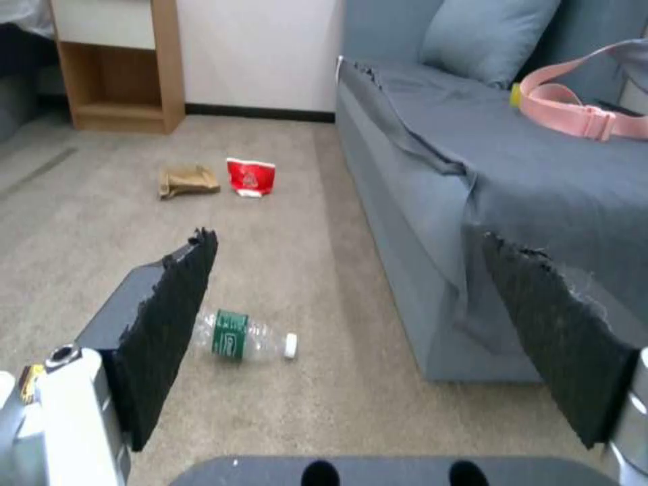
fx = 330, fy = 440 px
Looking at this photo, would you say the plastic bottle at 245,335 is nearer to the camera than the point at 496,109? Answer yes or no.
Yes.
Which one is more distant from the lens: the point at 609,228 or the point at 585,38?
point at 585,38
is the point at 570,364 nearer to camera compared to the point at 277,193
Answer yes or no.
Yes.
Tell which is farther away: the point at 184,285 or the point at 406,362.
point at 406,362
